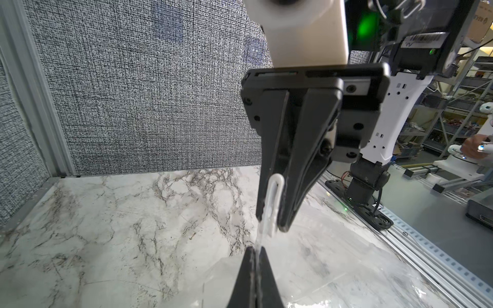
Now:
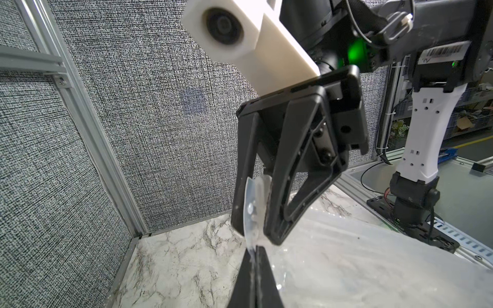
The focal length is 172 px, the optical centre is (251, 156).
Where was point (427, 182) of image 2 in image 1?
[383, 164]
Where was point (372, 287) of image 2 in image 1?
[323, 249]
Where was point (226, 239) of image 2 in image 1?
[180, 193]
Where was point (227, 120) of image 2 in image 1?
[205, 63]
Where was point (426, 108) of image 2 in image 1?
[398, 93]
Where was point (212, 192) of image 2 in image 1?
[171, 144]
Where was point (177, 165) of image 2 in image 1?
[132, 99]
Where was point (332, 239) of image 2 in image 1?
hidden
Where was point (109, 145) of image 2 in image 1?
[30, 37]
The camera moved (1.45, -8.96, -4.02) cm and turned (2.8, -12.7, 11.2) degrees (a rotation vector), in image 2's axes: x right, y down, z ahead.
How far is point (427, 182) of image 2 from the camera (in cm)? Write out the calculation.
Match in image 1: (383, 164)
Lens distortion: small
Without the rotation = (383, 164) rotated by (-2.8, 12.7, -11.2) degrees = (457, 139)
Shift in y = 139 - 182 = -43 px
Pixels from centre = 139 - 156 = -17 px
Depth = (focal length * move down - pixels from centre * move ahead) / shift = (172 * (-8.96) - (-17) * (-4.02)) / (-43) = (-1541.12 - 68.34) / (-43) = -1609.46 / (-43) = 37.4 cm
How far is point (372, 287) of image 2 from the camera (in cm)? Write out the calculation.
Match in image 1: (323, 249)
Lens distortion: small, but non-square pixels can throw off triangulation
Estimated depth ~ 34.8 cm
